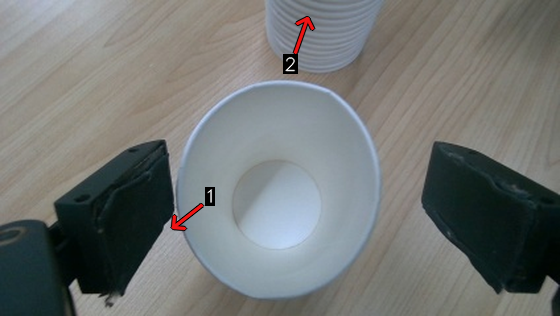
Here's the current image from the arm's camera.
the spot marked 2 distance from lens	15 cm
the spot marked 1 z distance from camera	17 cm
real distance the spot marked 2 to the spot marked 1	14 cm
